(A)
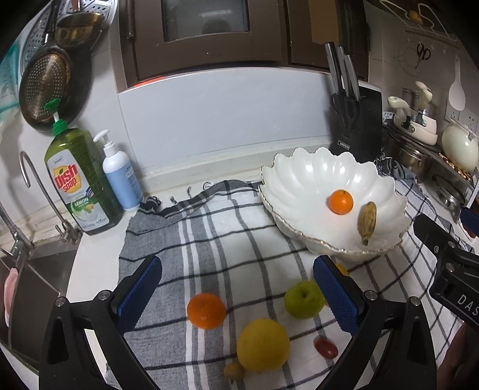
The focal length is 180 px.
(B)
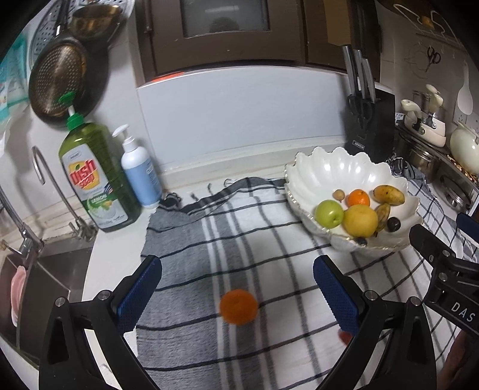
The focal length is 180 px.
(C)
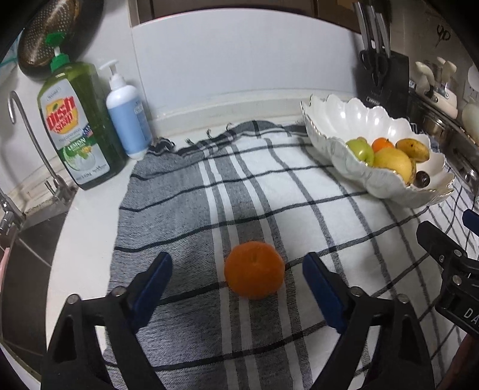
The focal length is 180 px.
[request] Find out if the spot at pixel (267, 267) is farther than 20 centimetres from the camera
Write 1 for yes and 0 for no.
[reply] 0
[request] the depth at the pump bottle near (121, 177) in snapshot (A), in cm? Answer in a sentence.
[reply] In camera coordinates, the pump bottle near (121, 177) in snapshot (A) has a depth of 30.8 centimetres.
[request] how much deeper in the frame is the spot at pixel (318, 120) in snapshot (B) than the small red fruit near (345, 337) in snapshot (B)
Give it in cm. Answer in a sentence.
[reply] The extra depth of the spot at pixel (318, 120) in snapshot (B) over the small red fruit near (345, 337) in snapshot (B) is 26.9 centimetres.
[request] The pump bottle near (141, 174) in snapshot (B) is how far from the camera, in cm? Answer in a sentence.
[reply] Measured from the camera, the pump bottle near (141, 174) in snapshot (B) is 31.8 centimetres away.
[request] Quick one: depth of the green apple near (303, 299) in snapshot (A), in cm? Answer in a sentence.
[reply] Judging by eye, the green apple near (303, 299) in snapshot (A) is 17.2 centimetres from the camera.
